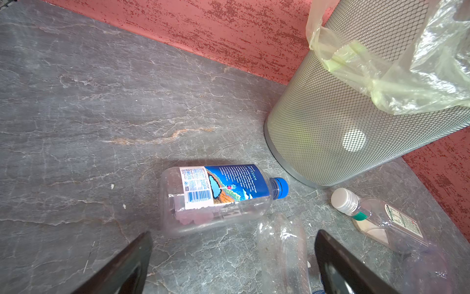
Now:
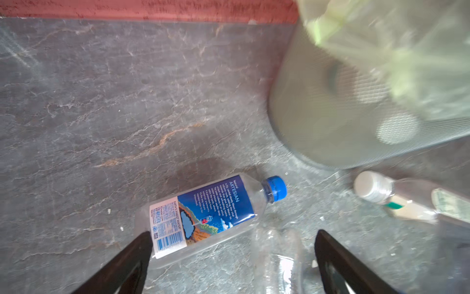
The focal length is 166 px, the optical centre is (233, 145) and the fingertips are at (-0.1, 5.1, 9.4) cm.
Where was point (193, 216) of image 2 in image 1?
[220, 181]
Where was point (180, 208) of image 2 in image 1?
[208, 173]
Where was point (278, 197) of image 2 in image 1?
[281, 194]
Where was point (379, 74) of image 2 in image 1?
[364, 91]
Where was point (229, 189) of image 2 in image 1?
[247, 170]
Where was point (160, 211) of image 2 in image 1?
[190, 171]
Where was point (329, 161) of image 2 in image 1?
[313, 176]
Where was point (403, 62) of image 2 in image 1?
[376, 86]
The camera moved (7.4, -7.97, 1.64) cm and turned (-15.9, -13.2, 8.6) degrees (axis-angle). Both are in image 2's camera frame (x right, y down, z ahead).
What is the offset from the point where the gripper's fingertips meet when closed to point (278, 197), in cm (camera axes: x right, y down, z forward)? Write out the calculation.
Match in image 1: (281, 194)
Lens distortion: small
With the camera's turn undone = (281, 194) rotated by (15.9, 13.2, -8.6) degrees = (327, 138)
Shift in y = 138 - 197 = -59 px
Pixels from centre = 138 - 145 = -7 px
Depth = (focal length · move down - pixels from centre · move ahead) / shift = (166 · (-7.97) - (-7) · 1.64) / (-59) = (-1323.02 - (-11.48)) / (-59) = -1311.54 / (-59) = 22.2 cm
Right of the camera ≈ 6.1 cm
Down from the camera ≈ 6.5 cm
Offset = (right, down, depth) - fingertips = (6.1, 6.5, 22.2) - (-0.1, 5.1, 9.4) = (6.2, 1.4, 12.8) cm
Between the fingers? no
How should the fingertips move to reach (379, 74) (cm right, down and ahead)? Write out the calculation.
Match in image 1: (364, 91)
Lens distortion: small
With the camera's turn undone = (364, 91) rotated by (15.9, 13.2, -8.6) degrees = (461, -28)
Shift in y = -28 - 74 = -102 px
Pixels from centre = -28 - 145 = -173 px
Depth = (focal length · move down - pixels from centre · move ahead) / shift = (166 · (-7.97) - (-173) · 1.64) / (-102) = (-1323.02 - (-283.72)) / (-102) = -1039.3 / (-102) = 10.2 cm
Right of the camera ≈ 9.0 cm
Down from the camera ≈ -4.1 cm
Offset = (right, down, depth) - fingertips = (9.0, -4.1, 10.2) - (-0.1, 5.1, 9.4) = (9.1, -9.2, 0.8) cm
Between the fingers? no
